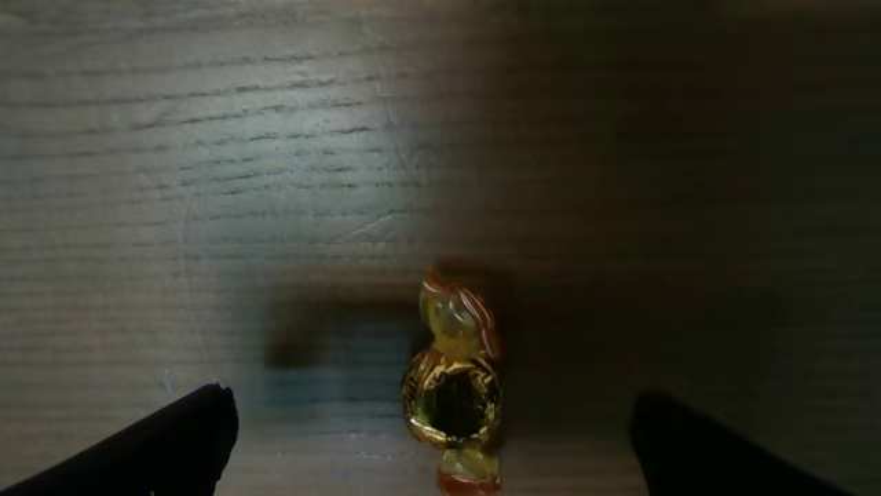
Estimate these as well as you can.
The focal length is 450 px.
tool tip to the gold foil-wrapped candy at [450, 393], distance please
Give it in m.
0.004 m
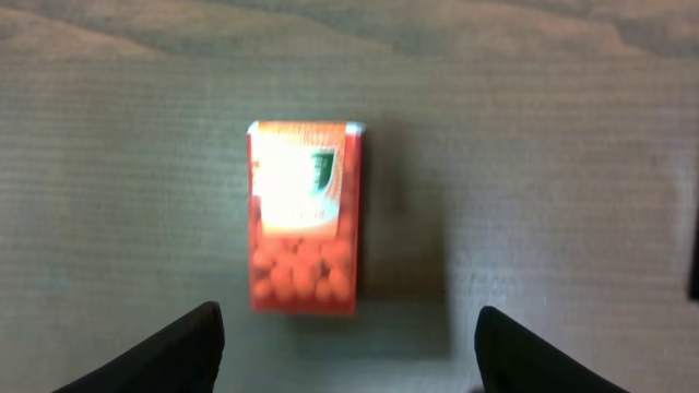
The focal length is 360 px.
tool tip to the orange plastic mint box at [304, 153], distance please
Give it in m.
0.055 m
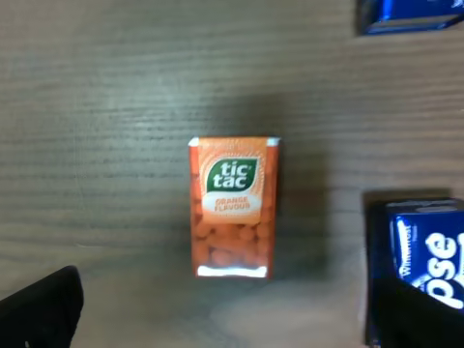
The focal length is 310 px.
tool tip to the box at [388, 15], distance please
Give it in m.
0.118 m
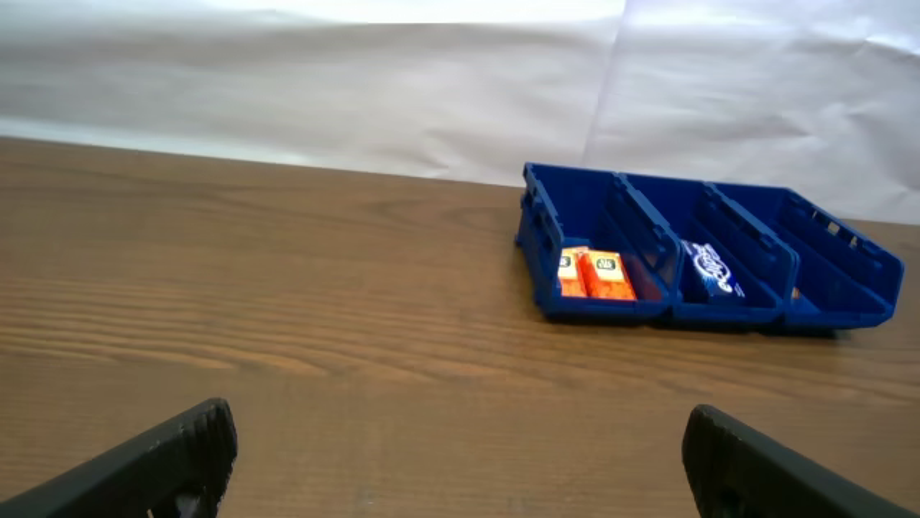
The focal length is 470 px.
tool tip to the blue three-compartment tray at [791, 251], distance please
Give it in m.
0.395 m
